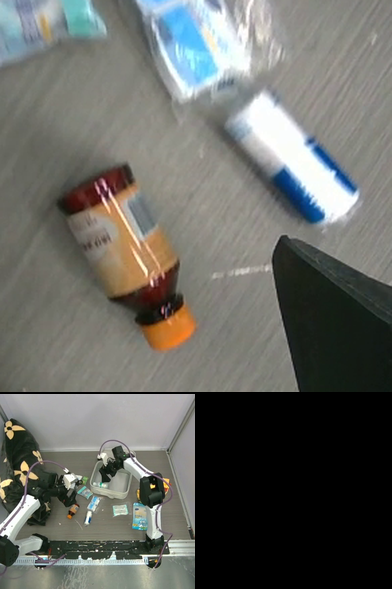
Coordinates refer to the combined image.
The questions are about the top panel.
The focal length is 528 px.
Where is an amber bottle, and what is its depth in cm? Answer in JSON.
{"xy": [126, 255], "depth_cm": 26.8}
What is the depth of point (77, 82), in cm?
30.5
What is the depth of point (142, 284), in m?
0.270
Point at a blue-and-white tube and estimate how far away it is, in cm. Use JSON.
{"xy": [289, 156], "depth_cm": 28.7}
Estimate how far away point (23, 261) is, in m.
0.307
